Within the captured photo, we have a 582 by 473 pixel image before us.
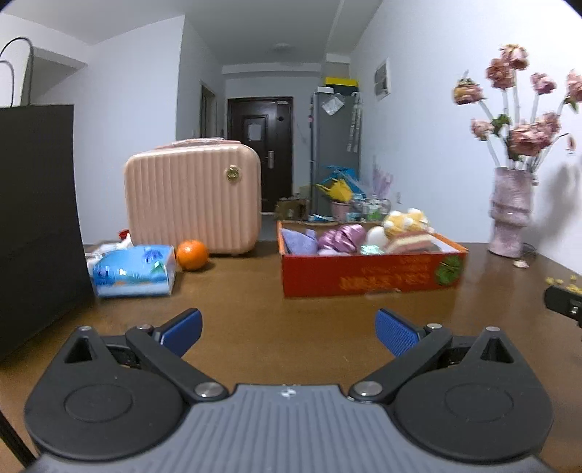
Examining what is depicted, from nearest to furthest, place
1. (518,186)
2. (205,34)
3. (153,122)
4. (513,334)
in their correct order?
(513,334) → (518,186) → (153,122) → (205,34)

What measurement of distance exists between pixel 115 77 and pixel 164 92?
765 mm

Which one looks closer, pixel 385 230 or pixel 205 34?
pixel 385 230

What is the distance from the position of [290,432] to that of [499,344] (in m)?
0.081

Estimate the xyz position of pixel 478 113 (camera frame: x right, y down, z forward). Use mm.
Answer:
(832, -575, 886)

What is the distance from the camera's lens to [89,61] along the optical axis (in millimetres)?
2065

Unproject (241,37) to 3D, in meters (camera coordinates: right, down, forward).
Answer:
(-0.646, -2.758, 2.840)

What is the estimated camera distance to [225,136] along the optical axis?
14.711ft

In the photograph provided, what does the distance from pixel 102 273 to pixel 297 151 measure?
183.34 inches

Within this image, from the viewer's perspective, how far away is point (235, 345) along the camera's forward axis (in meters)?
0.295

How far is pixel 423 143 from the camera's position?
1459 millimetres

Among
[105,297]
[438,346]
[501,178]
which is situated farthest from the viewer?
[501,178]

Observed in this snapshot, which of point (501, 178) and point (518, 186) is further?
point (501, 178)

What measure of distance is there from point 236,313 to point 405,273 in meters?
0.263

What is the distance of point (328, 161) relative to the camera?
300.1 centimetres

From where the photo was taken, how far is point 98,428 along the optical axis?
0.118ft

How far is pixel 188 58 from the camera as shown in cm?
243.4

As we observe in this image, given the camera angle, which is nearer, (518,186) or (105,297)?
(105,297)

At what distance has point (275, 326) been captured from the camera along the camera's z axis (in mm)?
336

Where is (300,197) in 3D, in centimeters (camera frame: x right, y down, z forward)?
(18.7, -81.1, 474.4)

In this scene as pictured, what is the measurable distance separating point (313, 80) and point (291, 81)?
0.383m

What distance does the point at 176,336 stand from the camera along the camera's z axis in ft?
0.350

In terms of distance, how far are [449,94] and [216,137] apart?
3.643 metres
